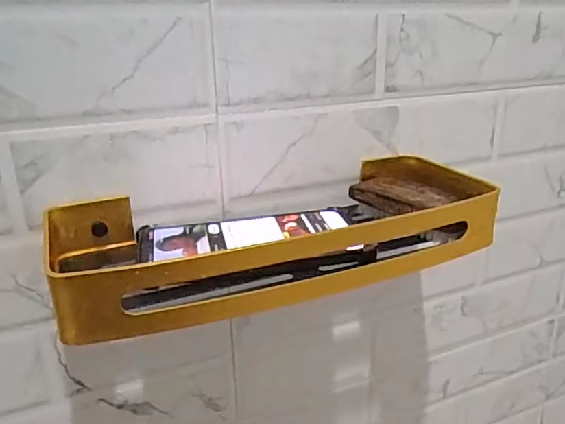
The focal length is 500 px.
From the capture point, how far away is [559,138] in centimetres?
55.1

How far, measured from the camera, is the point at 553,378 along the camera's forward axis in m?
0.699

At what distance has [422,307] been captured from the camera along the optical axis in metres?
0.550

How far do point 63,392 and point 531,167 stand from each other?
515 millimetres

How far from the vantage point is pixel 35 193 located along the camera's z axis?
1.159 ft

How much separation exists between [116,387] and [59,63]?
0.864 ft

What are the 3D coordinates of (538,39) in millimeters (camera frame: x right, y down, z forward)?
(256, -172, 499)

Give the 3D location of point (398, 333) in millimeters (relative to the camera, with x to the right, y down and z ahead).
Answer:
(127, 133, 546)

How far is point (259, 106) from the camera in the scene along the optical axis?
1.313 feet

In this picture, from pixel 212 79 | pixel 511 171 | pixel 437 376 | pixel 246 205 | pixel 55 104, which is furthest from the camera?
pixel 437 376

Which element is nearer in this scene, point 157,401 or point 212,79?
point 212,79

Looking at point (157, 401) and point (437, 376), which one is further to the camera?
point (437, 376)

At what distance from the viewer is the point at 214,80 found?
38.0cm

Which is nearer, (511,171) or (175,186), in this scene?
(175,186)

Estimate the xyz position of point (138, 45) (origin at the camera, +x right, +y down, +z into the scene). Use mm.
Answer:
(-102, -117, 351)

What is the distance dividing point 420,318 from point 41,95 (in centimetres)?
43.1

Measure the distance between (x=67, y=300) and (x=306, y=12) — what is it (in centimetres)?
27.3

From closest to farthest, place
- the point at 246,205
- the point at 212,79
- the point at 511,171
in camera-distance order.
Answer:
1. the point at 212,79
2. the point at 246,205
3. the point at 511,171

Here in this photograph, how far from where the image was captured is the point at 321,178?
44.5 centimetres

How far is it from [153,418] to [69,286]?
236 mm

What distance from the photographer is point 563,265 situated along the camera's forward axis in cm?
63.3

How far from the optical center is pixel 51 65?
333 millimetres

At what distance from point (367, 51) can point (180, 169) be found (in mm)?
188
